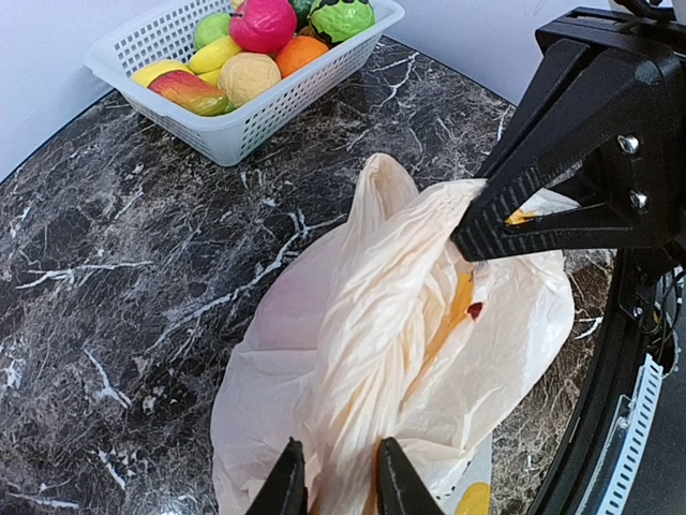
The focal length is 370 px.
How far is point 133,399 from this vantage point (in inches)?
10.39

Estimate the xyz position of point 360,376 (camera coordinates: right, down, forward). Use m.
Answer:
(0.007, 0.031, 0.094)

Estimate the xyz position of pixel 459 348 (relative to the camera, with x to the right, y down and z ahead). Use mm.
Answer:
(44, 31, 123)

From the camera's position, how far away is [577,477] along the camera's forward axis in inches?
10.20

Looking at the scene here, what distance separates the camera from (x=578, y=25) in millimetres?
90

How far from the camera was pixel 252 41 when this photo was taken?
1.142 ft

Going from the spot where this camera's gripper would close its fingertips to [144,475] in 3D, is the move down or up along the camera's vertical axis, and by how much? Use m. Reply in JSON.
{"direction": "down", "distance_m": 0.122}

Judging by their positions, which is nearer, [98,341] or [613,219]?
[613,219]

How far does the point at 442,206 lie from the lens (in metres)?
0.104

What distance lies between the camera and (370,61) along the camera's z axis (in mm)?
502

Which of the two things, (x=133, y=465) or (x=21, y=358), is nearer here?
(x=133, y=465)

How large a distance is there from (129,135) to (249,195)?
19.1cm

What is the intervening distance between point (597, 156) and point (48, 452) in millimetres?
420

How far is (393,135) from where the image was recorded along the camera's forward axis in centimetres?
42.9

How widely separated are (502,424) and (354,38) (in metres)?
0.414

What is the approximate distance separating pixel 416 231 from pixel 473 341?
0.054 meters

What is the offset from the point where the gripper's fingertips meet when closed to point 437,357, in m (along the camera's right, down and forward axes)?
(0.033, -0.020, 0.026)

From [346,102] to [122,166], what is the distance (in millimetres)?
290

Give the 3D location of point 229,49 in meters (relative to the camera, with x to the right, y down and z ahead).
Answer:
(-0.124, -0.250, 0.381)

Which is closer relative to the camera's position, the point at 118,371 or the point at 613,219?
the point at 613,219

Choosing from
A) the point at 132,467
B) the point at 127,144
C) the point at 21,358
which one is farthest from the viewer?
the point at 127,144

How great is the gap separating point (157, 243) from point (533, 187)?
33.1 cm

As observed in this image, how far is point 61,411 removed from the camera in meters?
0.247

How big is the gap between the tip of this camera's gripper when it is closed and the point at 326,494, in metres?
0.014

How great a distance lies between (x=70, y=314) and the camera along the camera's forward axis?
0.287 meters

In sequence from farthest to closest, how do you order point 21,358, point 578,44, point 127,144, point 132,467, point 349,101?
point 349,101 > point 127,144 > point 21,358 > point 132,467 > point 578,44

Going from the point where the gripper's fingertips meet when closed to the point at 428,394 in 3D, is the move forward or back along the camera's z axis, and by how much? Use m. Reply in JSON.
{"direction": "forward", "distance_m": 0.033}
